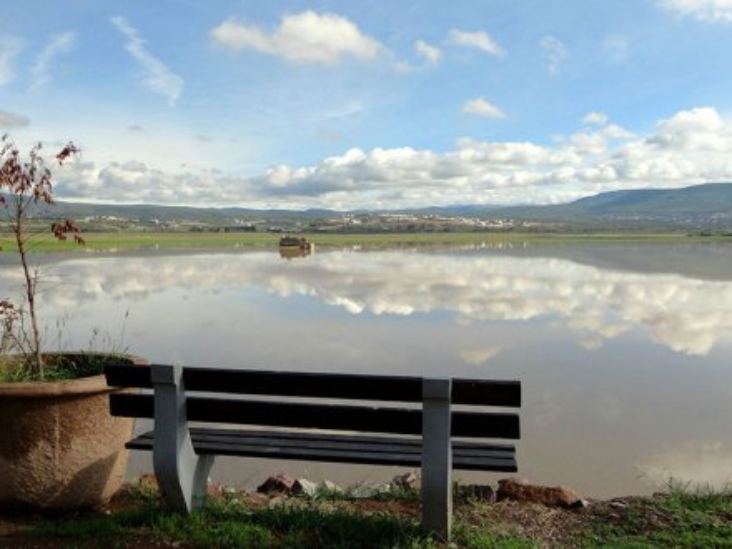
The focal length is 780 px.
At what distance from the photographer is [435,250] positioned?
187 ft

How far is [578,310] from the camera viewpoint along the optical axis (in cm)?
1872

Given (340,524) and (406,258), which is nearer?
(340,524)

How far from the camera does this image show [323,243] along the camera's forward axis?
7266 centimetres

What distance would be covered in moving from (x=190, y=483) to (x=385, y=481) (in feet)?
9.49

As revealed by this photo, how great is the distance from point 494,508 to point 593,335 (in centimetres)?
1042

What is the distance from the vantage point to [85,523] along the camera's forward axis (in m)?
4.46

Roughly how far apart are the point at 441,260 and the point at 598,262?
8353 millimetres

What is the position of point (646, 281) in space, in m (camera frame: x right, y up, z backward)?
(9.99, -0.27, -27.57)

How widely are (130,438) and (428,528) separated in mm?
2156

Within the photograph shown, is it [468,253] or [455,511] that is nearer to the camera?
[455,511]

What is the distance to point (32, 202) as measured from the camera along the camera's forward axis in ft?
19.0

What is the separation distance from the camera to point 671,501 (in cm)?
504

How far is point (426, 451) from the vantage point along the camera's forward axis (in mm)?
4134

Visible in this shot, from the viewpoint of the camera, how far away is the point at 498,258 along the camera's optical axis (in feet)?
146

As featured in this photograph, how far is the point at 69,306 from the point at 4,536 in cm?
1576

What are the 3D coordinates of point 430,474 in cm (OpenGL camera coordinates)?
(34, -107, -414)

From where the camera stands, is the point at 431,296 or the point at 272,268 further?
the point at 272,268

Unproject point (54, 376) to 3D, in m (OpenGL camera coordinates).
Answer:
(-2.15, -0.70, -5.37)

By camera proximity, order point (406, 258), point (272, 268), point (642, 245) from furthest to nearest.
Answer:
point (642, 245) → point (406, 258) → point (272, 268)

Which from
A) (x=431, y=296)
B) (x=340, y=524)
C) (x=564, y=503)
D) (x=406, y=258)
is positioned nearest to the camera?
(x=340, y=524)

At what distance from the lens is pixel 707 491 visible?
19.4ft

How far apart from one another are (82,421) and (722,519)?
13.1 ft
